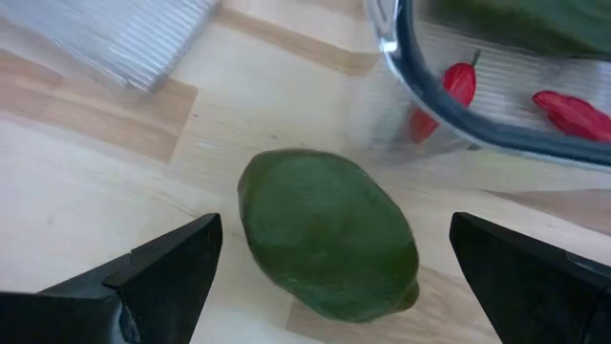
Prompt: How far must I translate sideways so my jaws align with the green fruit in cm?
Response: Left 0.4 centimetres.

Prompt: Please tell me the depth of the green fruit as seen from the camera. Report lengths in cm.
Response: 10.0 centimetres.

